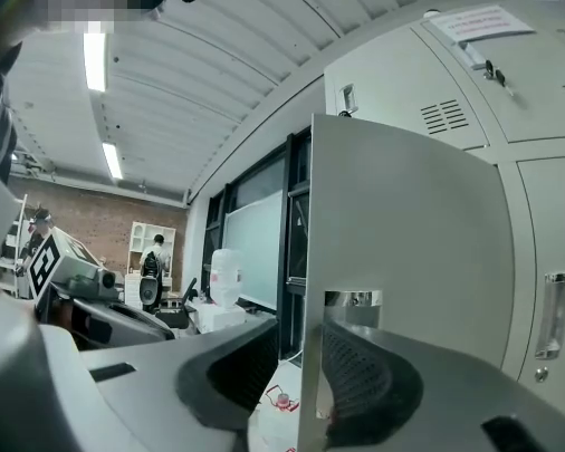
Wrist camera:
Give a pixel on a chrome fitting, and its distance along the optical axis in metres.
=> <350, 296>, 0.1 meters
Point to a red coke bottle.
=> Not in this picture
